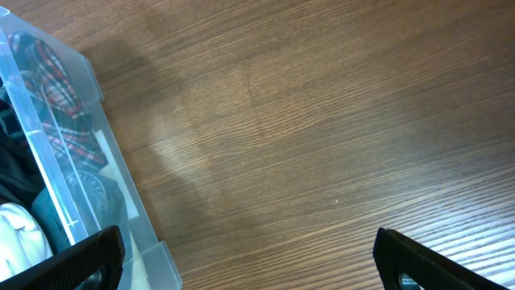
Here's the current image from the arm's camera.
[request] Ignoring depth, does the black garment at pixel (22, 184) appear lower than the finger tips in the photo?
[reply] No
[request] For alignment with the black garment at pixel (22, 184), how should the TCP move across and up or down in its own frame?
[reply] Left 21.4 centimetres, down 6.1 centimetres
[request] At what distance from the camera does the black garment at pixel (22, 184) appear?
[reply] 23.6 centimetres
